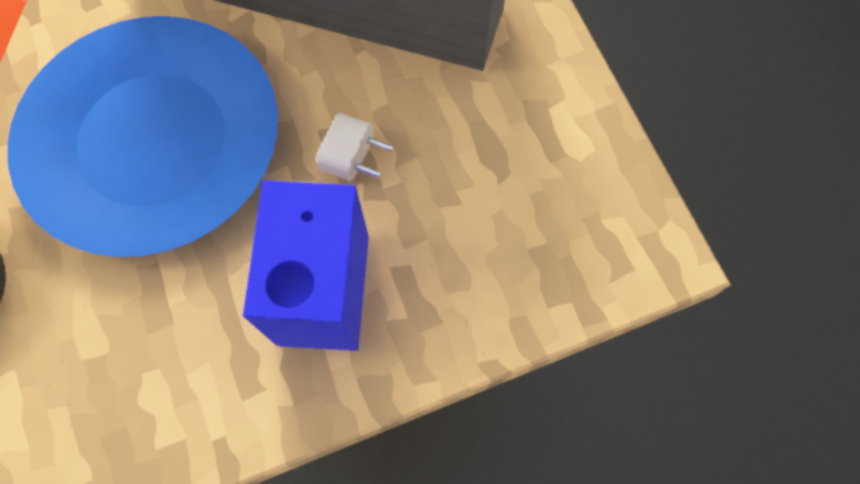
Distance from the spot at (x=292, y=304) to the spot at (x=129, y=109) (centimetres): 20.0 cm
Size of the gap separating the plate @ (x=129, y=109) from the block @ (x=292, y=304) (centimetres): 2.8 cm
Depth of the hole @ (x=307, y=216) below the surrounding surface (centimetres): 0.4 cm
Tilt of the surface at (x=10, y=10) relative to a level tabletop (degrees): 38°
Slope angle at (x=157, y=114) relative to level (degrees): 0°
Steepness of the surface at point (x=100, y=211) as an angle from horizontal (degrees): 24°
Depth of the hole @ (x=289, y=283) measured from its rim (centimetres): 1.1 cm
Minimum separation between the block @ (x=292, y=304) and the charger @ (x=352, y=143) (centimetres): 3.3 cm
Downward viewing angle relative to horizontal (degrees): 71°
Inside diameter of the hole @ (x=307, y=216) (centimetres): 0.6 cm
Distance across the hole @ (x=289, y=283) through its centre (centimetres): 2.3 cm
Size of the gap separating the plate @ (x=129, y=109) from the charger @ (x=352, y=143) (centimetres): 2.6 cm
